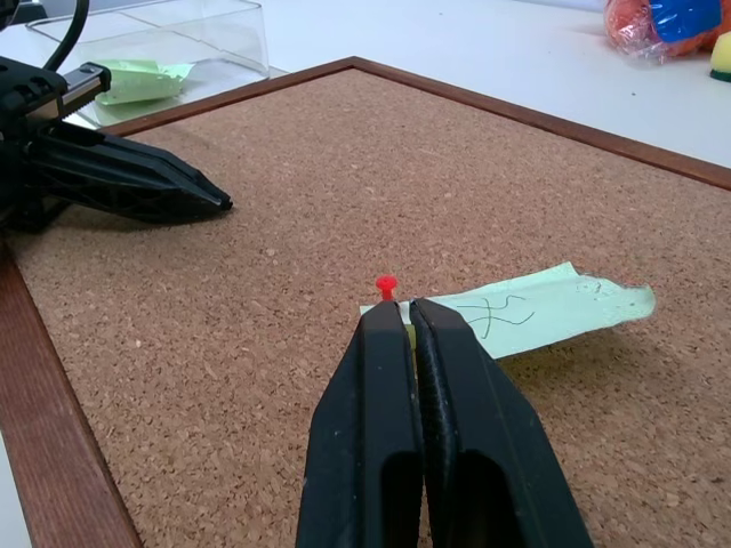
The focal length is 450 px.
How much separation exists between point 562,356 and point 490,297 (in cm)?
2.9

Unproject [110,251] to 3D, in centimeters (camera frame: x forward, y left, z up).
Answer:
(18.3, 10.1, 1.0)

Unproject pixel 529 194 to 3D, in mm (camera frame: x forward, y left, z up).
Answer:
(205, -80, 37)

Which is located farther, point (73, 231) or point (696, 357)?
point (73, 231)

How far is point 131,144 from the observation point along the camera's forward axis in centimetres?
18.9

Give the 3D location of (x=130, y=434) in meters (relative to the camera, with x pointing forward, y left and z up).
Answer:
(0.121, 0.061, -0.043)

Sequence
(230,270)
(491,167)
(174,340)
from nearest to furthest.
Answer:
(174,340)
(230,270)
(491,167)

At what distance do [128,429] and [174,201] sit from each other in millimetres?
100

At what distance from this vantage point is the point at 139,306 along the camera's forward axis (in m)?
0.158

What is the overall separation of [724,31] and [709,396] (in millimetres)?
390

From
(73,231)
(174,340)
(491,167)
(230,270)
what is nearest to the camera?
(174,340)

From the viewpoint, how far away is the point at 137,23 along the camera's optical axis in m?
0.574

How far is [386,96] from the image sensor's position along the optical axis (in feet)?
1.004

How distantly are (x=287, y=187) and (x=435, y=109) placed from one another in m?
0.125

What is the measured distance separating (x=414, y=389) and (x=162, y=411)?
88 mm

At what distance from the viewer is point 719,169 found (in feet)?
0.696

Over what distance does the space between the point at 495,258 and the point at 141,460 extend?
0.134 meters

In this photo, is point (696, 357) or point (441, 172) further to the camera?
point (441, 172)

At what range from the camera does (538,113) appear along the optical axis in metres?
0.268

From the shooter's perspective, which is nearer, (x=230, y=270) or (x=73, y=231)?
(x=230, y=270)

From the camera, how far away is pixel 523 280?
15.3 cm

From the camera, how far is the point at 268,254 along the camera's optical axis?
178 millimetres

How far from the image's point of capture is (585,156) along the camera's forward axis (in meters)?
0.231
